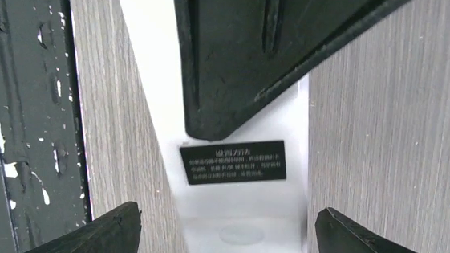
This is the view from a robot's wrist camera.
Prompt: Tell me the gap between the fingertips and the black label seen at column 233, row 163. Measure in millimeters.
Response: Approx. 33 mm

